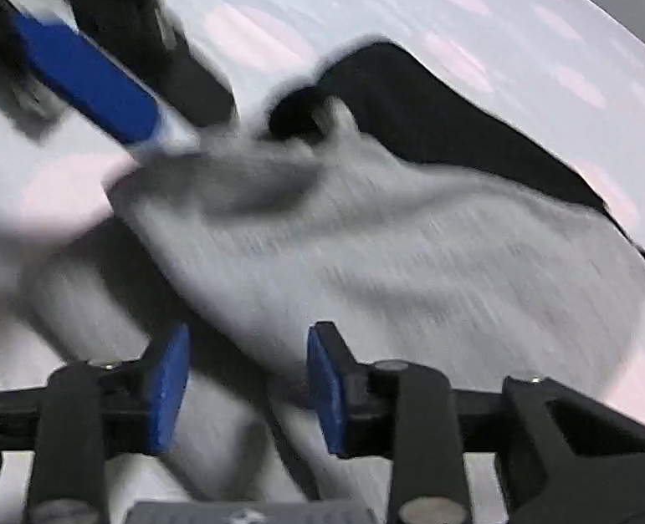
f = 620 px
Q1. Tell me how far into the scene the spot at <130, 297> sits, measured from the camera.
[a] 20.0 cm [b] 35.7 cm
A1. a

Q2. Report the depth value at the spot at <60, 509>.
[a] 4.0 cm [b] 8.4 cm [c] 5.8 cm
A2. c

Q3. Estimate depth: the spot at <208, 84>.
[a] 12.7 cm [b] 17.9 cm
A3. b

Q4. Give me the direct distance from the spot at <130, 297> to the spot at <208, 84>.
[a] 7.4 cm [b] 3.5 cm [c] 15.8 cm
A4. a

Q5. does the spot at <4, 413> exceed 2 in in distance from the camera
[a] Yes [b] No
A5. a

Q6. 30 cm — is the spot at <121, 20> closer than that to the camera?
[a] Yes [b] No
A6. a

